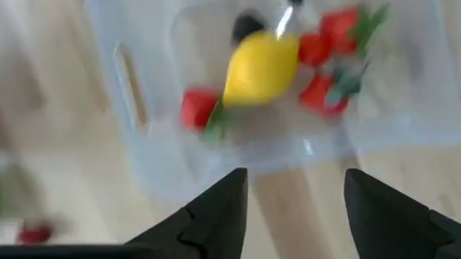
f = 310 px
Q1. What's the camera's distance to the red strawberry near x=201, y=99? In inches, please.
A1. 9 inches

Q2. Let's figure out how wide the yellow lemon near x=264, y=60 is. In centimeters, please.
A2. 5 centimeters

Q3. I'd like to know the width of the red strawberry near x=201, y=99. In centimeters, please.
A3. 2 centimeters

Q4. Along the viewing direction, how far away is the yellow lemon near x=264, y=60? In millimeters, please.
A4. 201 millimeters

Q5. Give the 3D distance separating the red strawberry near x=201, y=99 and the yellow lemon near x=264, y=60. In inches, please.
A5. 2 inches

